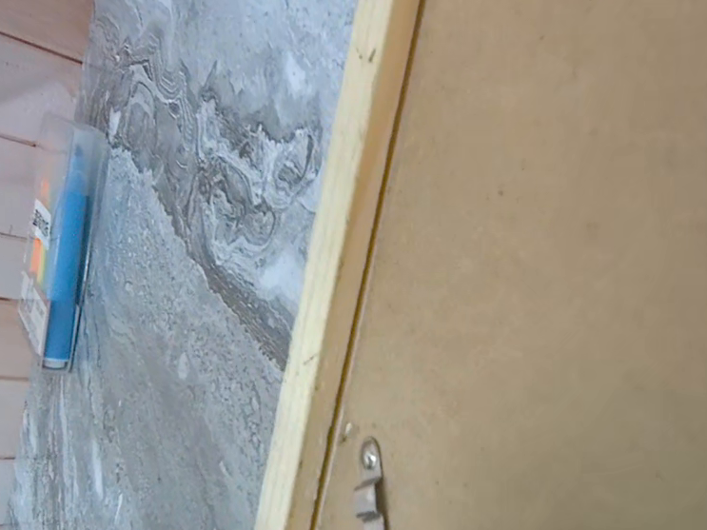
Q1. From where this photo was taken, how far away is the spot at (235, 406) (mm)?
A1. Roughly 219 mm.

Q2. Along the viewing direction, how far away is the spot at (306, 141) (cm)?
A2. Roughly 20.5 cm.

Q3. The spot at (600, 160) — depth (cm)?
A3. Roughly 10.2 cm.

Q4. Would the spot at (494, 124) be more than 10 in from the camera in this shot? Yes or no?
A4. No.

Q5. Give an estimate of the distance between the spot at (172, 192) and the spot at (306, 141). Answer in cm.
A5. Roughly 10.8 cm.

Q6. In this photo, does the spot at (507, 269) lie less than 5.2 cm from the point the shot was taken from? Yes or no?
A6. No.

